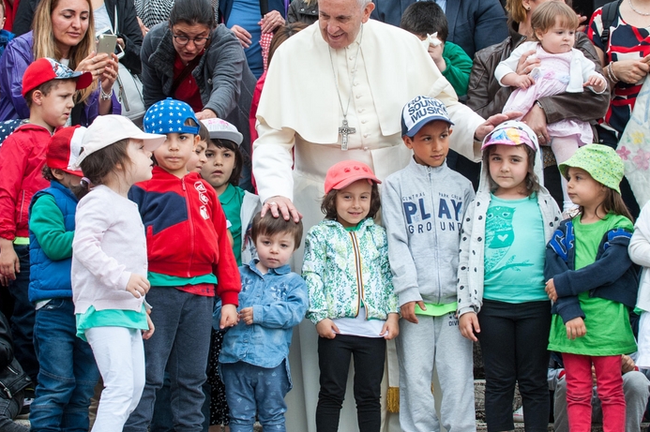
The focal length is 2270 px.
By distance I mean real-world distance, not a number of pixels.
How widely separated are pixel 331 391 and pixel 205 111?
2294 millimetres

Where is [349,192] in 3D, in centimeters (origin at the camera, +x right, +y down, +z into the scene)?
(13, -12, 1199)

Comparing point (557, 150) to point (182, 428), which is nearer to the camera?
point (182, 428)

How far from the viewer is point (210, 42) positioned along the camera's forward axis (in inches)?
565

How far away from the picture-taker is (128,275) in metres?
10.2

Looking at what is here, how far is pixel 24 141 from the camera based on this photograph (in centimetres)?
1230

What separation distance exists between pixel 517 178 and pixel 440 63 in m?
2.12

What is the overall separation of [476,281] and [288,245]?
1.01 meters

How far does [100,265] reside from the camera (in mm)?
10175

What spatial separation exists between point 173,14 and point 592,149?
3.32 m

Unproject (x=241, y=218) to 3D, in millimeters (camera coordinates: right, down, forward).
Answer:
(-468, 16, 12724)

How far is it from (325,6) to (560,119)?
1873mm

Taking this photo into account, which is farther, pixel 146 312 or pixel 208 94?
pixel 208 94

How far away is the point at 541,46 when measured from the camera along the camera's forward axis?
536 inches

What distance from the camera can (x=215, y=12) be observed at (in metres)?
15.6

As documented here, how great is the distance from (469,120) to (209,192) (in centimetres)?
167

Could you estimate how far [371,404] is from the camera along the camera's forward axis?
11737 mm

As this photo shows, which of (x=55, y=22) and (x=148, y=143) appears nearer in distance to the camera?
(x=148, y=143)

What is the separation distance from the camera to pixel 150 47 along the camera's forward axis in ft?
48.2

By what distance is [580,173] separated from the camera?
38.6 feet

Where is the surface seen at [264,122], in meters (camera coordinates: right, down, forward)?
(-0.34, -0.53, 12.71)
